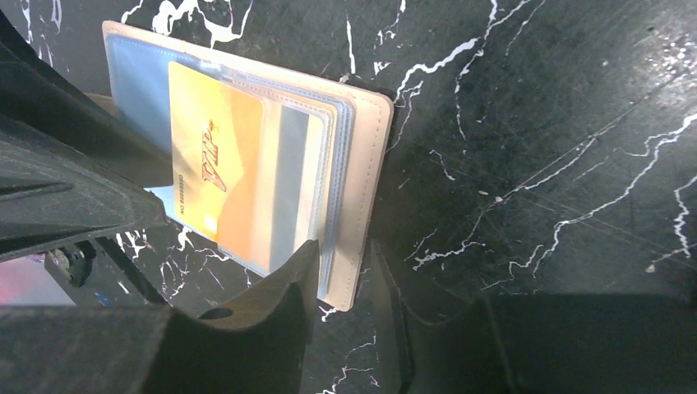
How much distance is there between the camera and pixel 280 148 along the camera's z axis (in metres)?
0.14

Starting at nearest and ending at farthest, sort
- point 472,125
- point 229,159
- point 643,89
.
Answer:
point 643,89
point 472,125
point 229,159

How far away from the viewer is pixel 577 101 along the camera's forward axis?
10.0 cm

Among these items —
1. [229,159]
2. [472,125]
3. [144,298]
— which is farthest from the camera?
[144,298]

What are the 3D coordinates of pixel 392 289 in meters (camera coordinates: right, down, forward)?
(0.011, 0.023, 0.091)

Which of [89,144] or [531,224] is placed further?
[89,144]

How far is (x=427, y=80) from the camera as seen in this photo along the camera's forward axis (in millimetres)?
117

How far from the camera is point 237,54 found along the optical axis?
0.15 meters

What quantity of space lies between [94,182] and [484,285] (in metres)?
0.15

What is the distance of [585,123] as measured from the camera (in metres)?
0.10

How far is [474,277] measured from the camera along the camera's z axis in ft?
0.45

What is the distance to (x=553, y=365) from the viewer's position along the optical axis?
32 mm

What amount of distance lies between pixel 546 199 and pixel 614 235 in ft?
0.07

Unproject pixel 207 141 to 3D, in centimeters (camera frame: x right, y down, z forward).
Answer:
(-6.5, -2.7, 16.2)

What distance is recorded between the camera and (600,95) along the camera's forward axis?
0.10 metres

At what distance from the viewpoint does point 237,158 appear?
157 millimetres

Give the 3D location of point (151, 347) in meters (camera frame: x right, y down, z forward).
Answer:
(-0.017, 0.013, 0.031)

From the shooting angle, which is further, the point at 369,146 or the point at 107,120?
the point at 107,120

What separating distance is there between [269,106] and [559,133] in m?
0.10

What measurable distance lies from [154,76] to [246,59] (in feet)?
0.18

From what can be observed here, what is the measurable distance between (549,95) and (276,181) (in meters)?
0.10

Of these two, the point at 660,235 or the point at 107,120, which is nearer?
the point at 660,235

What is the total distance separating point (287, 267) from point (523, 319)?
3.34 inches
